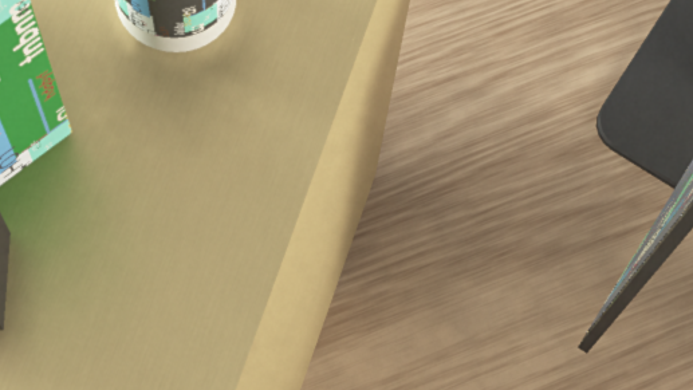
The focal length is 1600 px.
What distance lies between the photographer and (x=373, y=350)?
1208 millimetres

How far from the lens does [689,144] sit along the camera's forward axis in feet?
4.15

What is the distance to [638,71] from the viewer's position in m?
1.28

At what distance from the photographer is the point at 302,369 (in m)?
1.13

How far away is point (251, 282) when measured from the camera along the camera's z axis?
0.67 metres

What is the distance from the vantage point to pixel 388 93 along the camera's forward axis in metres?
1.05

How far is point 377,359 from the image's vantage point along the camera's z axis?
3.957 feet
